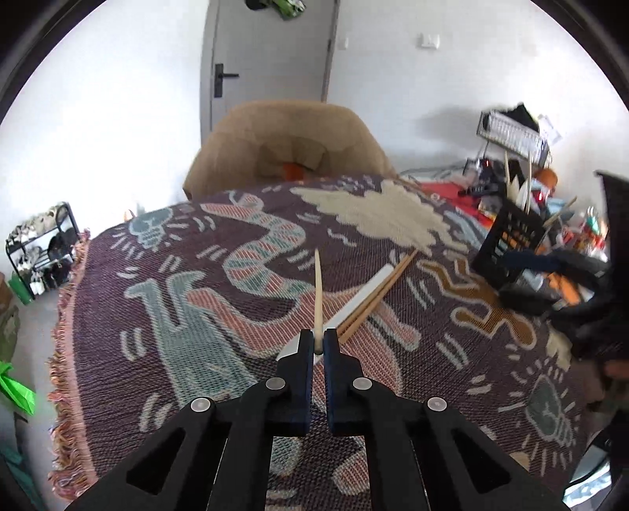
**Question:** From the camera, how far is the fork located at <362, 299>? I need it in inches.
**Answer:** Approximately 9.0 in.

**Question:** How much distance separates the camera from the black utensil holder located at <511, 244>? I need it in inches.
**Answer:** Approximately 9.4 in.

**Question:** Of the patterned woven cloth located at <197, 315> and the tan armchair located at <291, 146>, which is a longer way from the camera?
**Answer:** The tan armchair.

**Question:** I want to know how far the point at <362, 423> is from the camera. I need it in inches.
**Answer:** Approximately 2.6 in.

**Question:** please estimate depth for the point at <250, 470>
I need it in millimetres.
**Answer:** Approximately 43 mm.

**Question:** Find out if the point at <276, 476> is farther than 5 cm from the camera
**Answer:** Yep.

